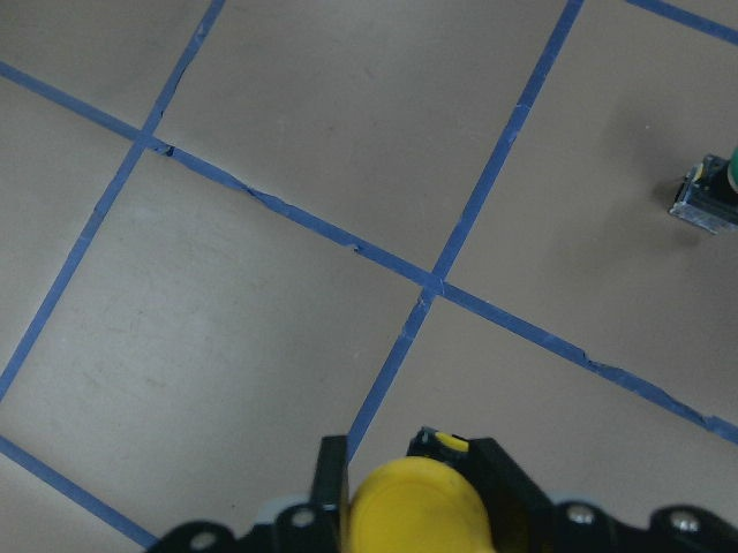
1. What distance is the cap @ (415, 512) from the camera at? Round it.
14 centimetres
2. Next: point (55, 417) or point (346, 507), which is closer to the camera?
point (346, 507)
3. Is point (535, 267) more distant from the camera than 80 centimetres?
no
4. How far do you reckon the cap @ (415, 512) is from point (346, 507)? Round it.
2 centimetres
5. Estimate depth: point (554, 96). Round it.
36 centimetres
